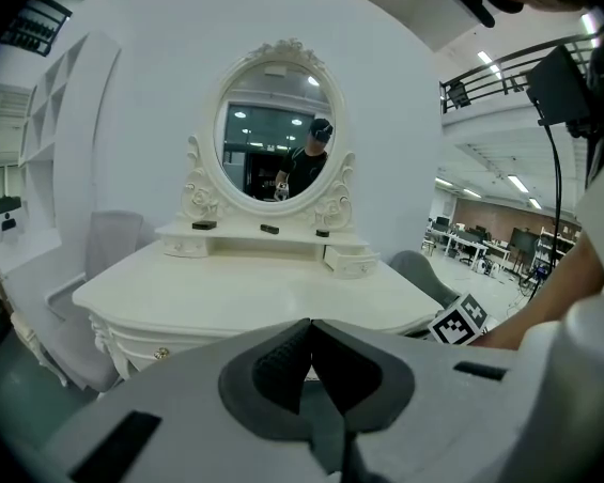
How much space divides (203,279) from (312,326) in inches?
15.53

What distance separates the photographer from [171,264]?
16.72 inches

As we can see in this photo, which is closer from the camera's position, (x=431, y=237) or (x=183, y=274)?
(x=183, y=274)

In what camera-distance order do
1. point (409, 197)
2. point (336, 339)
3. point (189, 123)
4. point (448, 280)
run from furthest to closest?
point (448, 280), point (409, 197), point (189, 123), point (336, 339)

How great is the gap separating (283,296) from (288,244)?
252 mm

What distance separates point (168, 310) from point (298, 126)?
2.280ft

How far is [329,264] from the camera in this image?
20.56 inches

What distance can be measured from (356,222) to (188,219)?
681 millimetres

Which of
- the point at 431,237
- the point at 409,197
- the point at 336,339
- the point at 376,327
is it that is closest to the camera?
the point at 336,339

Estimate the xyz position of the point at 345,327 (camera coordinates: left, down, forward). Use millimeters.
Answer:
(-28, 55, 93)

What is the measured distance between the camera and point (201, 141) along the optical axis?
472 mm

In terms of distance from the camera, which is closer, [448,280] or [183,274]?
[183,274]

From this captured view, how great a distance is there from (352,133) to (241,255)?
2.099ft

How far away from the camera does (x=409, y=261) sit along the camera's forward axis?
2.416ft

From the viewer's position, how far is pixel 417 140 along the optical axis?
23.66 inches

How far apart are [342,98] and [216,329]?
82.1 cm

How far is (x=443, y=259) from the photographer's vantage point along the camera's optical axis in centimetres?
408.2

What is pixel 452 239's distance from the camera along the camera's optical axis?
168.33 inches

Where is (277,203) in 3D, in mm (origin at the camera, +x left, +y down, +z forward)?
(92, -142, 589)

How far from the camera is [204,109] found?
435 millimetres

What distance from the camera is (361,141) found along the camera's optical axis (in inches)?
22.53

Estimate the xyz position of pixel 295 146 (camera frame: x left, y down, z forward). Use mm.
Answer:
(26, -363, 566)

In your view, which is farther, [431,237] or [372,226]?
[431,237]
